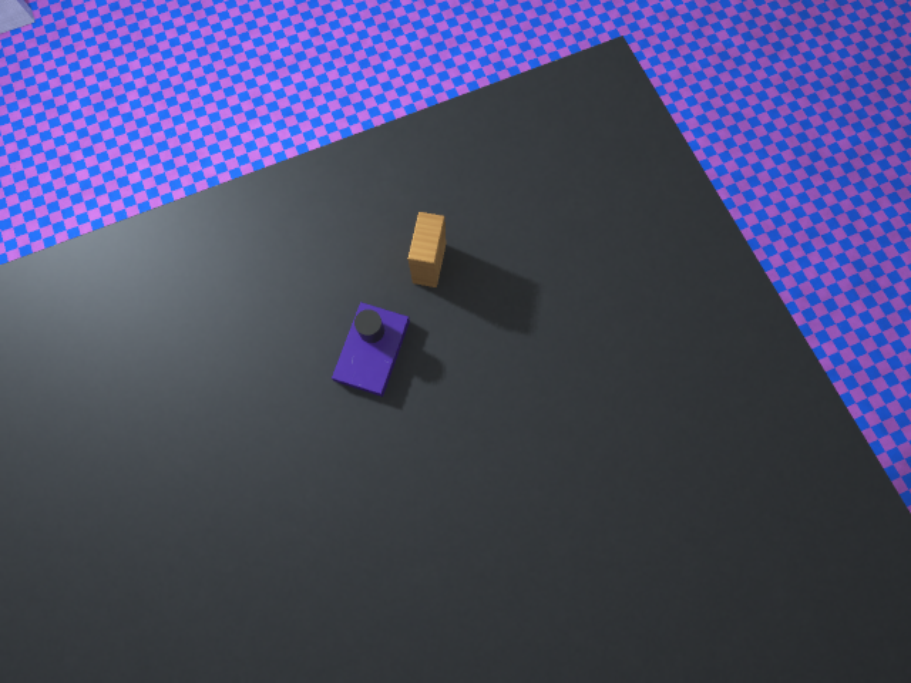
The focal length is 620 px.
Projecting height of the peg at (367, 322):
2.5 centimetres
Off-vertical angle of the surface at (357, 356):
90 degrees
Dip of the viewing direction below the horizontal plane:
75 degrees
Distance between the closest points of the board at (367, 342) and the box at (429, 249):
3.5 centimetres
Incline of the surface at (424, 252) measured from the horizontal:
1 degree
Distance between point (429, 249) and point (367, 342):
9.6 centimetres
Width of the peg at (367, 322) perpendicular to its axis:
2.2 centimetres
